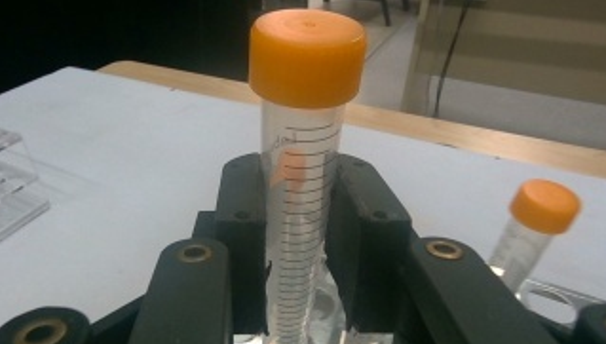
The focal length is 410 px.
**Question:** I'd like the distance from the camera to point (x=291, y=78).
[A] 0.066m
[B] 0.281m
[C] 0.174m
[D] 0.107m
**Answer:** A

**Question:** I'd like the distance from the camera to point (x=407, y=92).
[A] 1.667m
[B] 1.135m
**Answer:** A

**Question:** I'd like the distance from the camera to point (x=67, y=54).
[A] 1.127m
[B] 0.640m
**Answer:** A

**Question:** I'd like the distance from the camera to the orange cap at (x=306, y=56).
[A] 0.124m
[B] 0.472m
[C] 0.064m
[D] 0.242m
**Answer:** C

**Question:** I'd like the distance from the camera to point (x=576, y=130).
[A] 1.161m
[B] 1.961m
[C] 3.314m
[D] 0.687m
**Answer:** B

